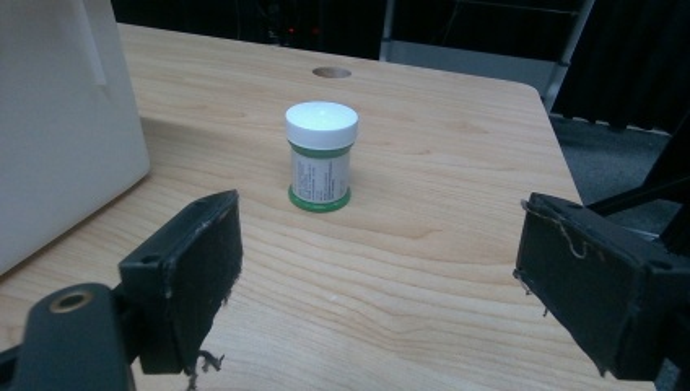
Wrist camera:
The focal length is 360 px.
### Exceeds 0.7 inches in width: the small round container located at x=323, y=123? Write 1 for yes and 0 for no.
1

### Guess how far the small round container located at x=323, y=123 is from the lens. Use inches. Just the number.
7.6

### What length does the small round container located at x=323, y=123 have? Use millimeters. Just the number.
65

